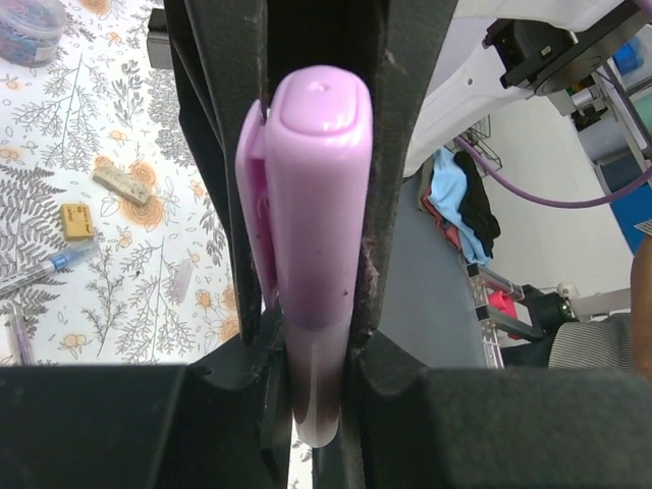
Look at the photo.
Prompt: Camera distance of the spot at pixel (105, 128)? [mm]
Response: It's about 430 mm away.

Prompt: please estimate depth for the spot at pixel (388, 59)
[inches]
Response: Around 3 in.

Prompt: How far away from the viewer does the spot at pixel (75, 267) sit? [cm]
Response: 36 cm.

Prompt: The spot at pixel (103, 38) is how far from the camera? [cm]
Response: Roughly 47 cm from the viewpoint.

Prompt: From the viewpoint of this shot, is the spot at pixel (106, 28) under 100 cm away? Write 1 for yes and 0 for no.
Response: 1

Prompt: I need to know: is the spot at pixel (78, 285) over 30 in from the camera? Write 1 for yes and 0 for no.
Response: 0

